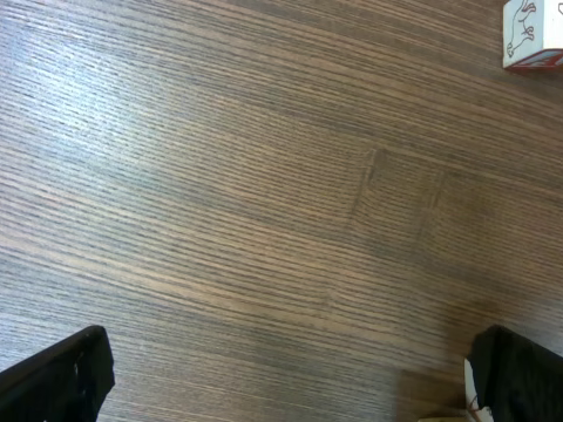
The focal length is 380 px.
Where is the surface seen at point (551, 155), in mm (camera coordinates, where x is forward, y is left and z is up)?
(189, -140, 29)

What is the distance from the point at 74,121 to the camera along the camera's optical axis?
0.573ft

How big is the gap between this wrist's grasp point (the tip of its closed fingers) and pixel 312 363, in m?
0.103

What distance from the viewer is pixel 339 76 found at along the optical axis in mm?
180

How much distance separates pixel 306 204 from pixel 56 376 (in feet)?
0.413

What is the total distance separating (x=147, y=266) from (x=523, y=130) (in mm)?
198

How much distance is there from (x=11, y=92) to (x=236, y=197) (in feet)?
0.357

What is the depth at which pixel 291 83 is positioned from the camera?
7.05 inches

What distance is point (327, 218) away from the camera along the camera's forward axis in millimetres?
184

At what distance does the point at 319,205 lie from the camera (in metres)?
0.183

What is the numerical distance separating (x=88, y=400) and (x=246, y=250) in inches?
4.03

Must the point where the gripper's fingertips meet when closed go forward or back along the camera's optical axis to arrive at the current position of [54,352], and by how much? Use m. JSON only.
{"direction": "back", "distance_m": 0.017}

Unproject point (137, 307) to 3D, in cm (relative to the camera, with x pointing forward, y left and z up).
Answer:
(18.2, 6.7, -4.5)

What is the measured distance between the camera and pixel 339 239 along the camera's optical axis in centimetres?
18.5

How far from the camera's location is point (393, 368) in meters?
0.191

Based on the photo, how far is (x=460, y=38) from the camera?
0.597 feet

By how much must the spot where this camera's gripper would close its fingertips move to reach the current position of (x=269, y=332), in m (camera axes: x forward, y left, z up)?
(0.091, 0.010, -0.025)

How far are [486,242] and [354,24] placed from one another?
0.126 metres

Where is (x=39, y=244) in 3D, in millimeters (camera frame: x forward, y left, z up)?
(177, 110, -15)

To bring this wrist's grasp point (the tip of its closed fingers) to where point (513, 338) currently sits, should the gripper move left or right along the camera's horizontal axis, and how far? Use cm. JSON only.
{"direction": "right", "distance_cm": 4.8}

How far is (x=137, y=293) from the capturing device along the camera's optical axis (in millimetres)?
181

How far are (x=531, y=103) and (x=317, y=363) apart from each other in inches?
6.72
